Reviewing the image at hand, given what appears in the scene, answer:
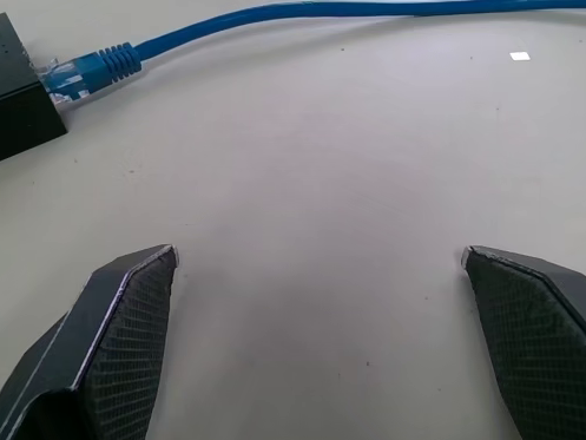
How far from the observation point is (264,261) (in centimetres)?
10.9

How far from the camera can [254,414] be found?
87 mm

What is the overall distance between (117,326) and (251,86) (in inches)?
4.06

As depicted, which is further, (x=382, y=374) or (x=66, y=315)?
(x=382, y=374)

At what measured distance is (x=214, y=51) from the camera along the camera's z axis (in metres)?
0.164

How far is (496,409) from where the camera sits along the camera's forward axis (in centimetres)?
8.8

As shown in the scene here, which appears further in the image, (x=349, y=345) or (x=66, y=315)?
(x=349, y=345)

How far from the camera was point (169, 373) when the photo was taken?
0.092 metres

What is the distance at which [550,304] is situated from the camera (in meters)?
0.072

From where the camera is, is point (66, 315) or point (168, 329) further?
point (168, 329)

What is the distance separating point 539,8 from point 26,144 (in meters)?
0.176

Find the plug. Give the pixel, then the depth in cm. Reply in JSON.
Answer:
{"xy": [79, 69], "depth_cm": 14.5}

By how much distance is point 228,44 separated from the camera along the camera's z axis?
6.53 inches

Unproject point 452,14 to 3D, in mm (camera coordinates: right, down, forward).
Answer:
(56, -72, 171)

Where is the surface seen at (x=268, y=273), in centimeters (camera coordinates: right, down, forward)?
(-0.6, 1.2, 10.7)

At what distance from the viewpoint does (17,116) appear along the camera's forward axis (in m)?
0.131

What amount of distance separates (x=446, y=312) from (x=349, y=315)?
0.021 metres

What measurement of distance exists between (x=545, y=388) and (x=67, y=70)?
5.93 inches
